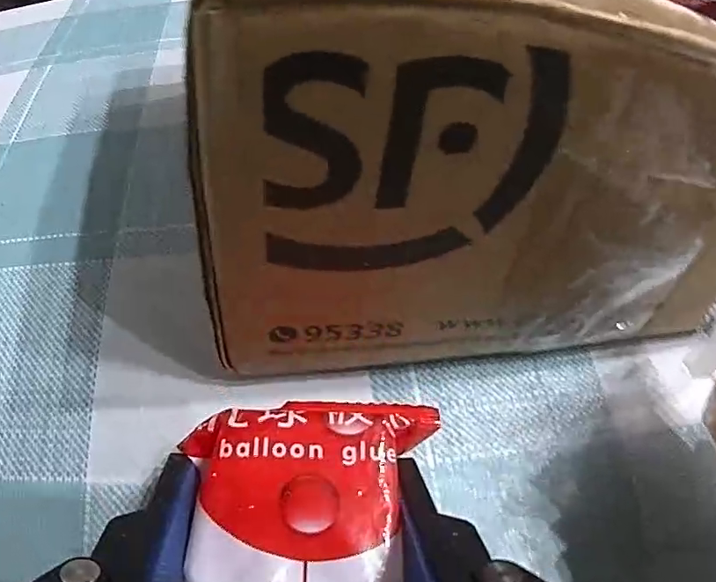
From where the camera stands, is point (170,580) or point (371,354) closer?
Point (170,580)
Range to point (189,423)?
~154 mm
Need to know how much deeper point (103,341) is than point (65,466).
~28 mm
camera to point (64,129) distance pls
~237 mm
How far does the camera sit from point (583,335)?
~175 mm
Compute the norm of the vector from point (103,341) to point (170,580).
~111 mm
